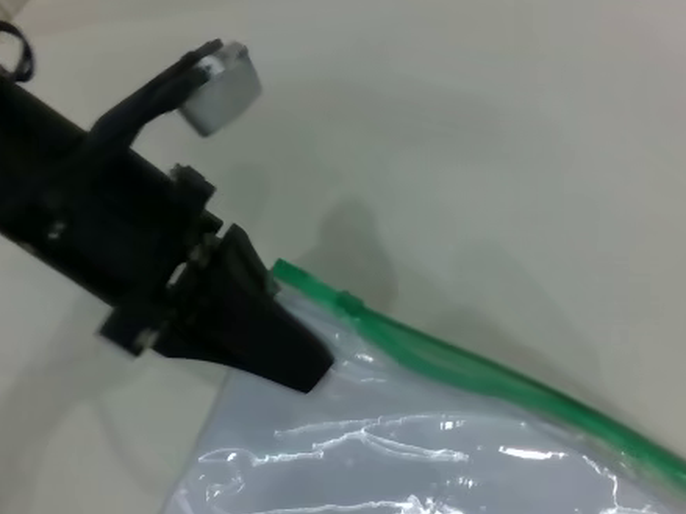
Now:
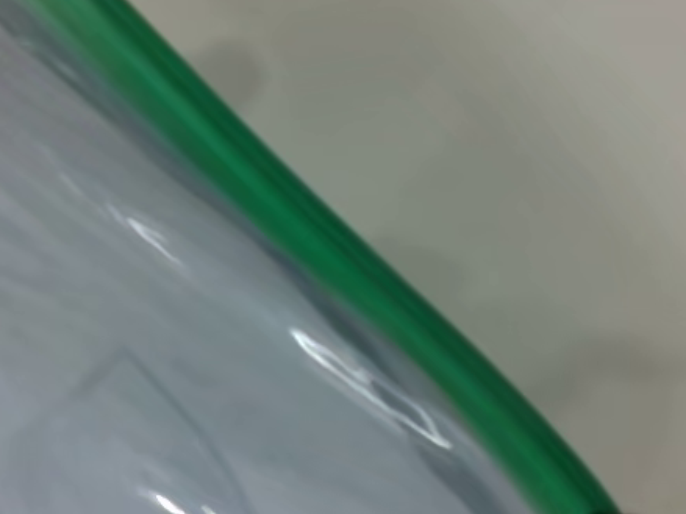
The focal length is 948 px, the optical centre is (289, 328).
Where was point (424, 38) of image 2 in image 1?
[496, 131]
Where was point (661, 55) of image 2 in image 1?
[638, 100]
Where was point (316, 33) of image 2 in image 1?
[430, 148]
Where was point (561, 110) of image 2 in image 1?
[592, 146]
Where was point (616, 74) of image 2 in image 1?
[616, 118]
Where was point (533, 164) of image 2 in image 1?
[587, 180]
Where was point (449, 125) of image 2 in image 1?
[530, 174]
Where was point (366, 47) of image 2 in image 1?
[464, 146]
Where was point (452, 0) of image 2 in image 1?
[505, 106]
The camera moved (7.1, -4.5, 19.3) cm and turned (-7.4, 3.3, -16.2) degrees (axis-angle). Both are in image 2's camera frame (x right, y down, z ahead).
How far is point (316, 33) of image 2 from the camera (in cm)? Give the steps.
Same point in image 1: (430, 148)
Lens distortion: small
With the camera's turn undone = (430, 148) rotated by (7.4, -3.3, 16.2) degrees = (442, 62)
Disparity in x = 442 - 316 = 126 px
Pixels from centre = 442 - 289 = 153 px
Depth = (focal length · move right - pixels from centre · move ahead) / disparity = (948 · 7.1 - 153 · 19.3) / 126 = (6730.8 - 2952.9) / 126 = 3777.9 / 126 = 30.0 cm
